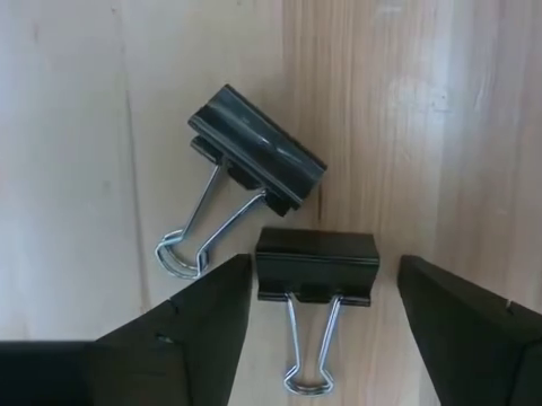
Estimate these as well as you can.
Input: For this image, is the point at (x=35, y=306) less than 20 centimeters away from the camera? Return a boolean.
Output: True
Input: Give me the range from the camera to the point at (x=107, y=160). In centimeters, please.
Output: It's 10.4 centimeters away.
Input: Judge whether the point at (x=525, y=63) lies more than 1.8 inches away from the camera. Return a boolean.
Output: True
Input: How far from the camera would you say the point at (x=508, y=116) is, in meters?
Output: Close to 0.089 meters.
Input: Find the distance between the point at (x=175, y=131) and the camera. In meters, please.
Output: Its depth is about 0.100 meters.
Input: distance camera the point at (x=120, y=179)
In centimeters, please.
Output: That's 10.5 centimeters.
